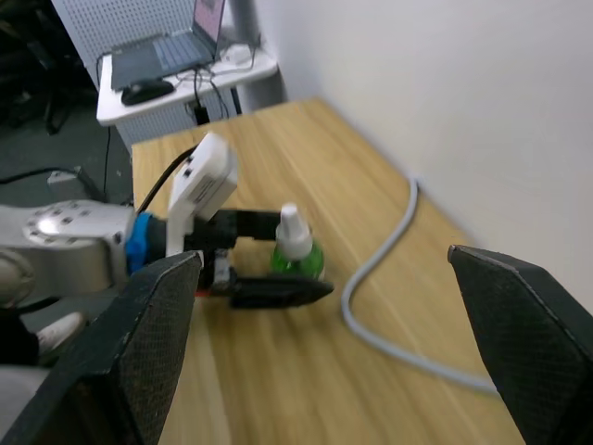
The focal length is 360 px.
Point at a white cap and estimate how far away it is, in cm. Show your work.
Pixel: (293, 234)
Edges: (276, 237), (307, 227)
Apparent size = sqrt((307 - 276)**2 + (237 - 227)**2) = 33 px
Real size ~ 2.6 cm
Distance from the camera = focal length * real size / apparent size = 360 * 2.6 / 33 = 28.4 cm
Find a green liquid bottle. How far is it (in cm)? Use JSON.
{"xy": [297, 254], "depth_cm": 29.1}
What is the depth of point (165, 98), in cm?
75.6
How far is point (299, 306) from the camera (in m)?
0.281
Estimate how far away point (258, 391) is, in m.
0.243
